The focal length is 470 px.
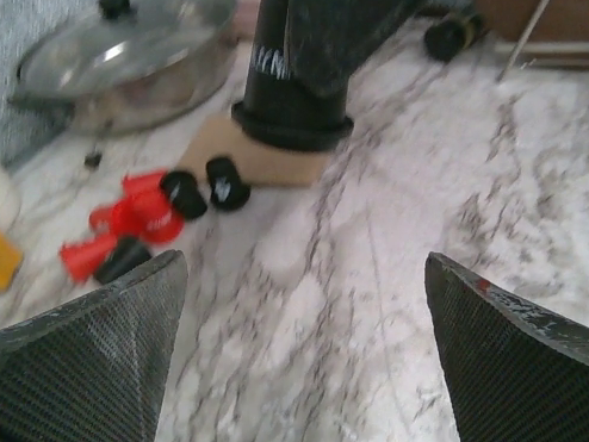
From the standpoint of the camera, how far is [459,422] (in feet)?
0.378

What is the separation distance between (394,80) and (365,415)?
1.177ft

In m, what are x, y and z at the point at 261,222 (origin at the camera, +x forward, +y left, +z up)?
(0.394, 0.027, -0.001)

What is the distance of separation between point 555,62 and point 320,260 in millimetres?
313

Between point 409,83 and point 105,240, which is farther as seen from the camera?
point 409,83

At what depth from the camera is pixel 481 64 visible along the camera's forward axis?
1.592 ft

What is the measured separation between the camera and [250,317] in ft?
1.088

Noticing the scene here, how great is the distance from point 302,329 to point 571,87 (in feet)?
1.131

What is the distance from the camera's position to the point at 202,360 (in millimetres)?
317

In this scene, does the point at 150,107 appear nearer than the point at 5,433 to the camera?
No

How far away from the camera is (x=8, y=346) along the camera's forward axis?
0.077 m

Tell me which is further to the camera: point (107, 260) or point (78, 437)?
point (107, 260)

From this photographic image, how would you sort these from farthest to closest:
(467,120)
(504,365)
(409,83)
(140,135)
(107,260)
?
(140,135)
(409,83)
(467,120)
(107,260)
(504,365)

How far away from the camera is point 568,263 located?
0.304 meters

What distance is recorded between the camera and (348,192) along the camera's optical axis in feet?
1.300

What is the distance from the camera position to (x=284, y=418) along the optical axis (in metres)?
0.278

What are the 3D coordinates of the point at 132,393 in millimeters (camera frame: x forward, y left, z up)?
(109, 37, -40)

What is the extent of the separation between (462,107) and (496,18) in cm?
9.1

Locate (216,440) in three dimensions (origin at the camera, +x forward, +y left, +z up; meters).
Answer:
(0.278, 0.046, -0.129)

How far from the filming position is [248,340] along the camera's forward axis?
0.320 metres

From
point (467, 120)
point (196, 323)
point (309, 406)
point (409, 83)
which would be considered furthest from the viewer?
point (409, 83)

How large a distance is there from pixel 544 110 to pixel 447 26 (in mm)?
146

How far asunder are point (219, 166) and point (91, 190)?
0.173 meters
